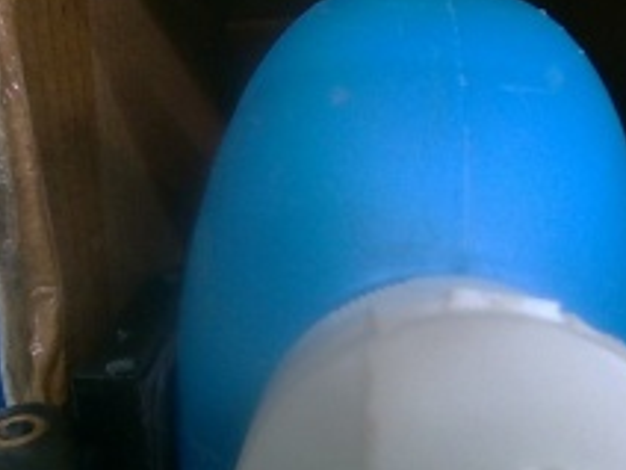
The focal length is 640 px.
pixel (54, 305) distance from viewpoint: 7 centimeters.
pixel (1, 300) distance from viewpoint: 7 centimeters.
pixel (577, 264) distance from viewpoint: 6 centimeters.
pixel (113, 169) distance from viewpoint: 9 centimeters.
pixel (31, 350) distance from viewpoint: 7 centimeters.
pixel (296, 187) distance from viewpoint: 6 centimeters.
